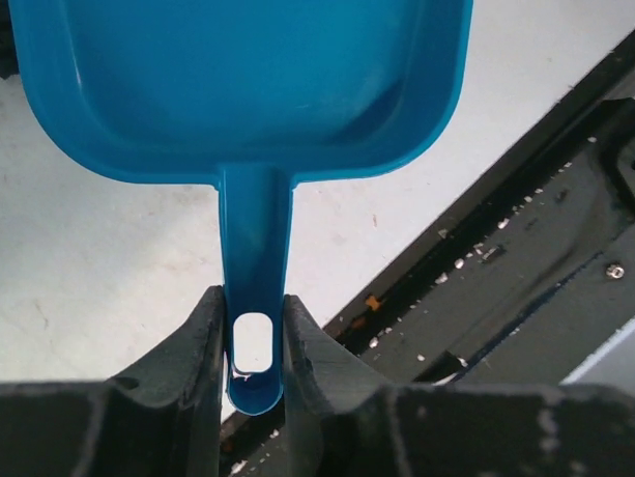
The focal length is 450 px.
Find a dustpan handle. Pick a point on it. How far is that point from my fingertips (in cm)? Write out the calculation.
Where the fingertips would meet: at (258, 304), depth ≈ 14.9 cm
Dustpan handle: at (256, 187), depth ≈ 12.7 cm
Forward = object depth - fingertip depth = 12.7 - 14.9 = -2.2 cm
Right of the fingertips ≈ 0.0 cm
Down from the fingertips ≈ -3.6 cm
Total distance = sqrt(forward^2 + right^2 + down^2) = sqrt((-2.2)^2 + 0.0^2 + (-3.6)^2) = 4.2 cm
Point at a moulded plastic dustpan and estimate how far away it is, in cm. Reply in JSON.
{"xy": [247, 95], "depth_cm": 13.5}
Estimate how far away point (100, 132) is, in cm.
13.2
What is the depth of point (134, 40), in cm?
12.8
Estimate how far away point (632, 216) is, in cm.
26.3
